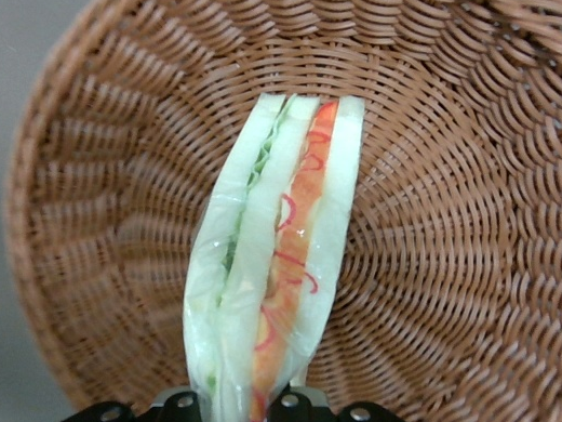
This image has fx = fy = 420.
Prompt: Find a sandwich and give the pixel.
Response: [273, 263]

